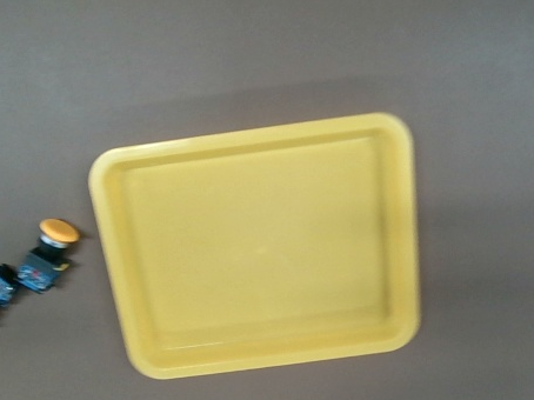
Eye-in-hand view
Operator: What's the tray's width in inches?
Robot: That'd be about 13.2 in.
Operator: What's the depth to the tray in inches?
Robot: It's roughly 20.5 in from the lens.
